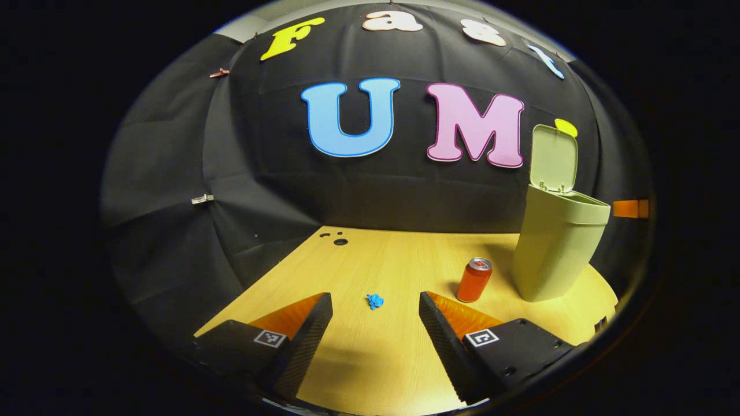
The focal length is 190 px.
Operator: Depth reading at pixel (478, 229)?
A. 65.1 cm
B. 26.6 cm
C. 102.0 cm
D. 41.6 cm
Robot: A.
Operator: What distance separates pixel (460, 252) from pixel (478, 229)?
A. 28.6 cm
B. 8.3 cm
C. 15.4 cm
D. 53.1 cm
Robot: C.
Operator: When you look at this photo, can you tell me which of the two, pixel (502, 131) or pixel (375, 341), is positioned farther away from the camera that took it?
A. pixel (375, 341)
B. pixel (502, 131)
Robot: B.
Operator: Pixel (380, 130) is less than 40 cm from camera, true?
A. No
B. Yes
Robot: A.
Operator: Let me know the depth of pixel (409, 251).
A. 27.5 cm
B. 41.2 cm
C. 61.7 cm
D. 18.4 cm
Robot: C.
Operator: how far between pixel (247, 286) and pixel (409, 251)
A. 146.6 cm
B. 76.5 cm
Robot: B.
